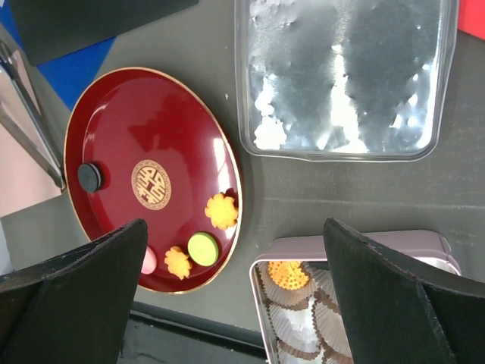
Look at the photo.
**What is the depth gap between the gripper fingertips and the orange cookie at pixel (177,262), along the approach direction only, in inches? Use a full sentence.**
The remaining forward travel before the fingers are even with the orange cookie at pixel (177,262) is 3.8 inches.

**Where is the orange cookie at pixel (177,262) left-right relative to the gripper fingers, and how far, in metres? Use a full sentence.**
In the left-right direction, the orange cookie at pixel (177,262) is displaced from the claw by 0.083 metres left.

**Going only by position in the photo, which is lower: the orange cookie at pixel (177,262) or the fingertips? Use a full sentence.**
The orange cookie at pixel (177,262) is lower in the photo.

